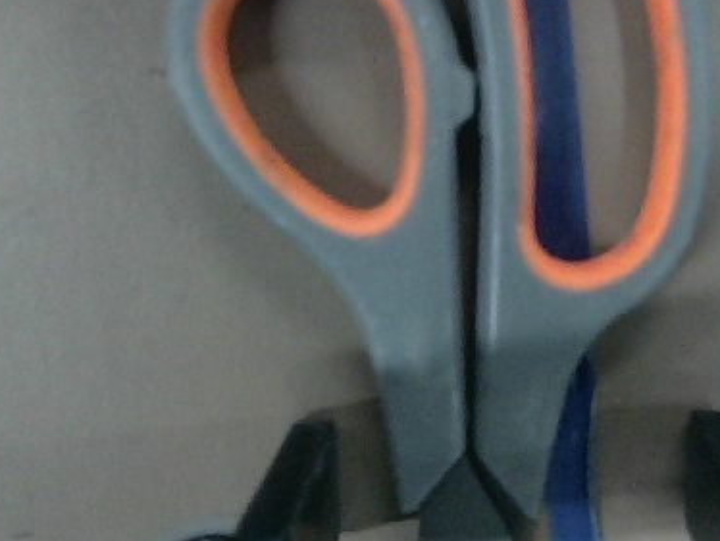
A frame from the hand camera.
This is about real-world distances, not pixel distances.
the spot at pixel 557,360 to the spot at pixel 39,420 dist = 0.083 m
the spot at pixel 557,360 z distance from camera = 0.138 m
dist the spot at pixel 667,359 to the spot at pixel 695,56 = 0.050 m
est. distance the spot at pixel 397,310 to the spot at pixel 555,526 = 0.048 m
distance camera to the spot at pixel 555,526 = 0.150 m
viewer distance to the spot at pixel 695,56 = 0.133 m
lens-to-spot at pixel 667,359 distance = 0.145 m
